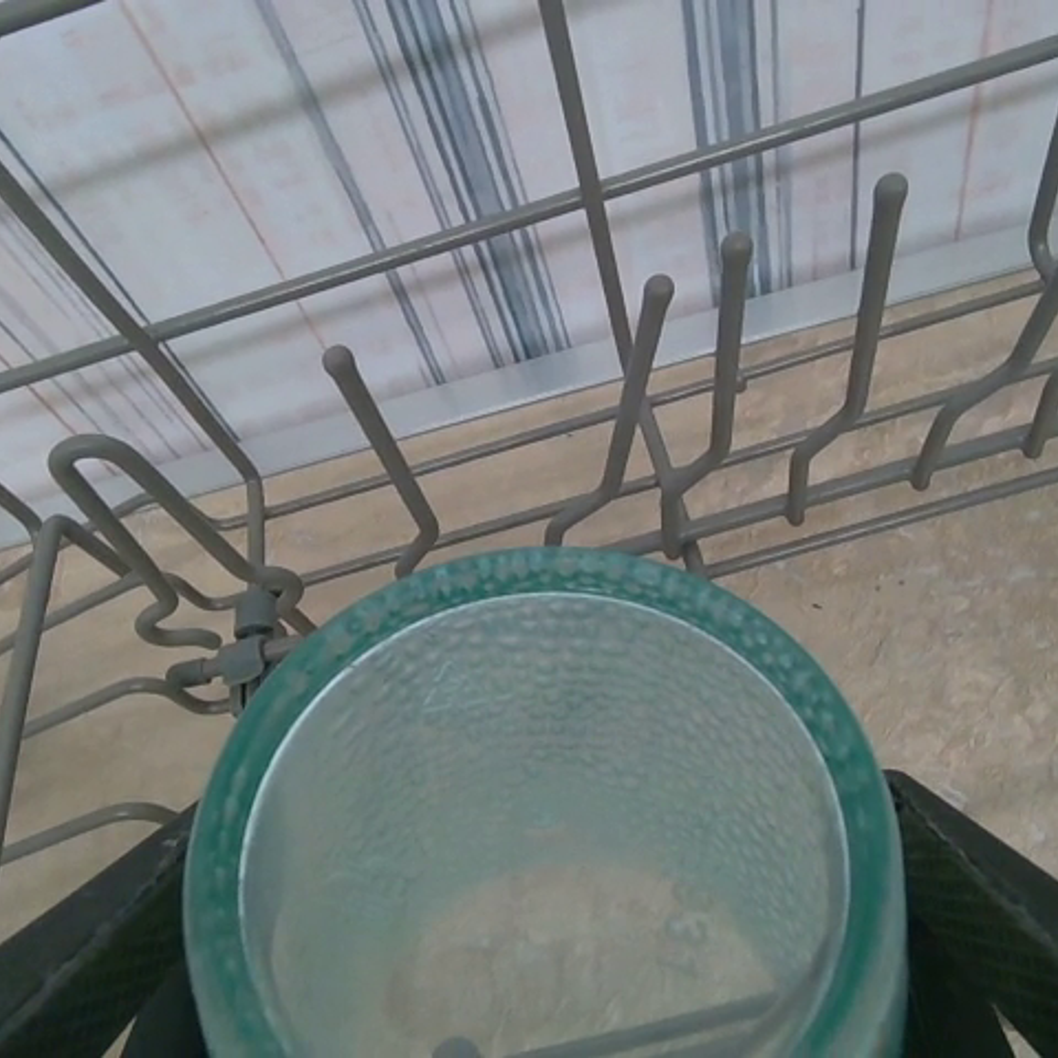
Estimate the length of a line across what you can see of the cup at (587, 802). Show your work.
Physical size ≈ 5.7 cm
Edge pixels: (201, 802), (891, 802)
Apparent size = 891 - 201 = 690 px
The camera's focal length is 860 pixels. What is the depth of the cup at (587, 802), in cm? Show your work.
Distance = focal length · physical size / apparent size = 860 · 5.7 / 690 = 7.1 cm
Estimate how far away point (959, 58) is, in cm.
26.1
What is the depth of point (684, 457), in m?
0.26
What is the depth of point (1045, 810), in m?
0.18
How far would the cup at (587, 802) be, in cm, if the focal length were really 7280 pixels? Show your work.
Distance = focal length · physical size / apparent size = 7280 · 5.7 / 690 = 60.1 cm
